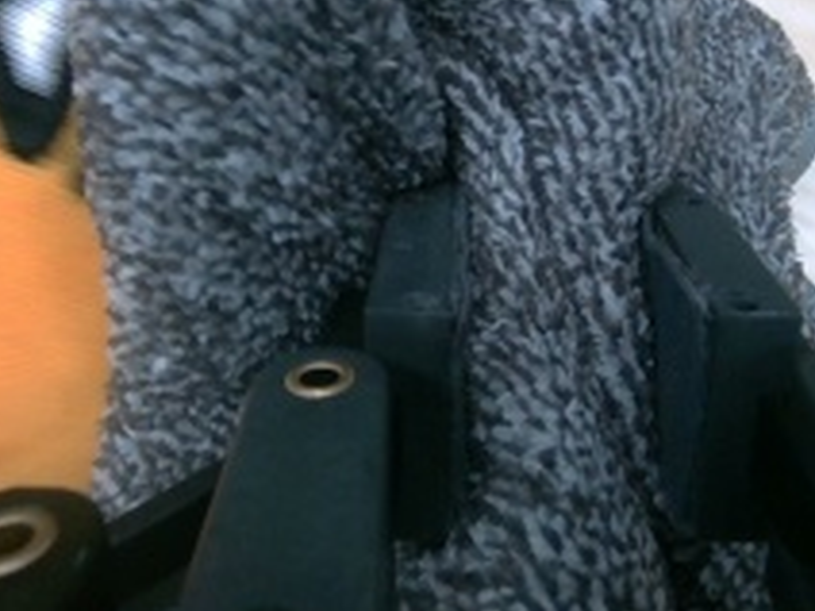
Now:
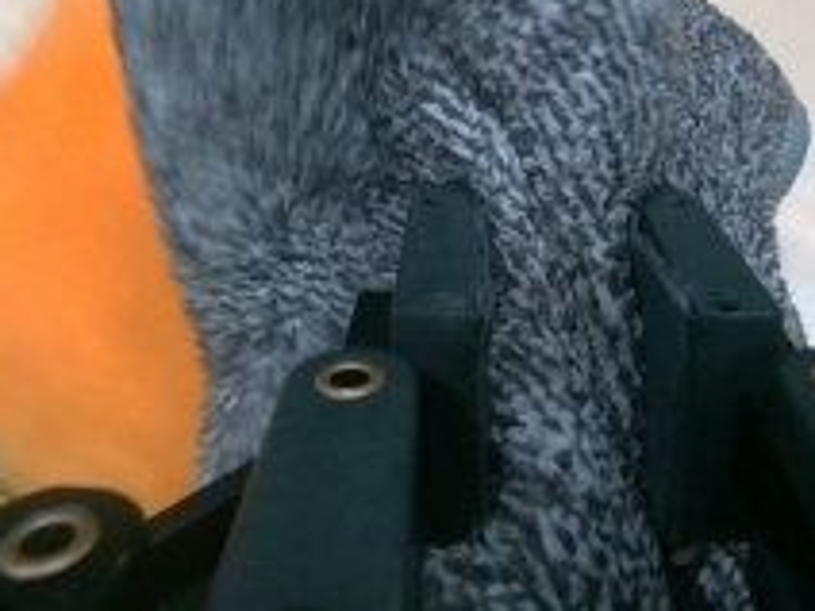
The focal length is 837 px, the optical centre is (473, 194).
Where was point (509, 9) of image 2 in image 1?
moved
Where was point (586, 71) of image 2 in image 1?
moved
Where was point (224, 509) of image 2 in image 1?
on the gripper
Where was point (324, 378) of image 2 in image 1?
on the gripper
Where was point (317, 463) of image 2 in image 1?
on the gripper
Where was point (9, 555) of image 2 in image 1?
on the gripper
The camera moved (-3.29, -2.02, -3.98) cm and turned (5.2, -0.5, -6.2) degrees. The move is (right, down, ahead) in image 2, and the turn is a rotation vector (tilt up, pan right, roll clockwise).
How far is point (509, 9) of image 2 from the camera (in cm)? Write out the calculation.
Match in image 1: it moved, so can't triangulate
Depth ≈ 9.8 cm
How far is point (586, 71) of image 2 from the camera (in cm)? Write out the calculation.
Match in image 1: it moved, so can't triangulate
Depth ≈ 9.6 cm
